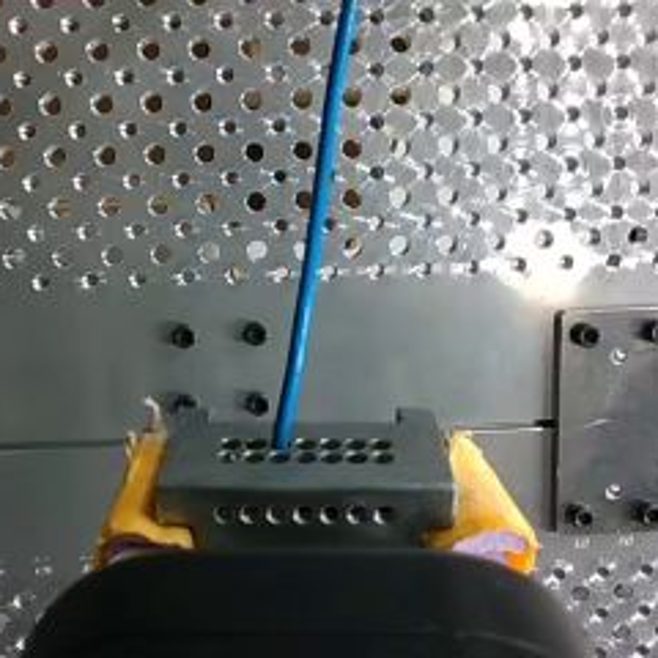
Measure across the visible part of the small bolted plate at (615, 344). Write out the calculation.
Real size ≈ 9.8 cm
Edges: (615, 308), (615, 530)
Apparent size = 530 - 308 = 222 px
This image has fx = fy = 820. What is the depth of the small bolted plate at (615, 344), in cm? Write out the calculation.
Depth = focal length · real size / apparent size = 820 · 9.8 / 222 = 36.2 cm
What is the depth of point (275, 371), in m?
0.353
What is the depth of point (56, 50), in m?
0.329
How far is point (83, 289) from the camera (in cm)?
34.3
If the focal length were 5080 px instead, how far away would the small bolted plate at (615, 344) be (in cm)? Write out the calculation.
Depth = focal length · real size / apparent size = 5080 · 9.8 / 222 = 224.3 cm
